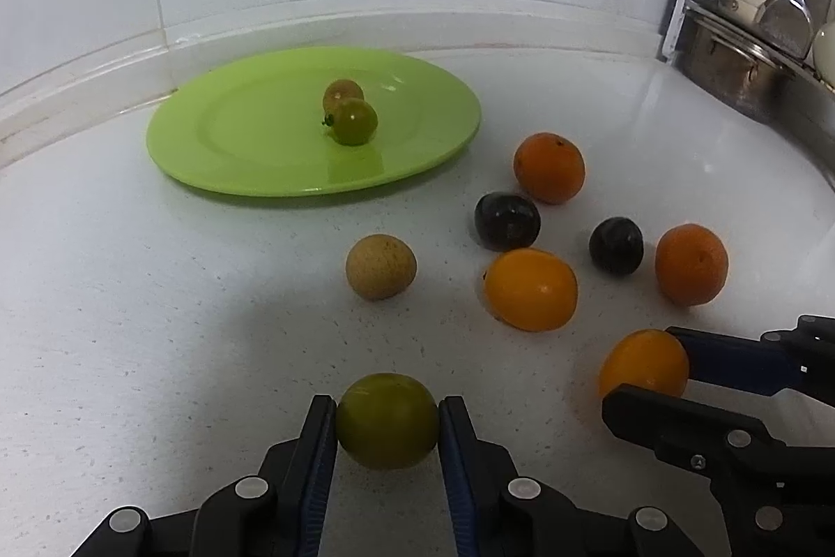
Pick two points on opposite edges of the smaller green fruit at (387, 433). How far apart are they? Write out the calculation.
Real size ≈ 2.7 cm
Opposite edges: (387, 373), (387, 470)
Apparent size = 470 − 373 = 97 px
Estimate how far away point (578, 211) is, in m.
0.221
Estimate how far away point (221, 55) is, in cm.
30.3
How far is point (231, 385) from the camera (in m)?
0.145
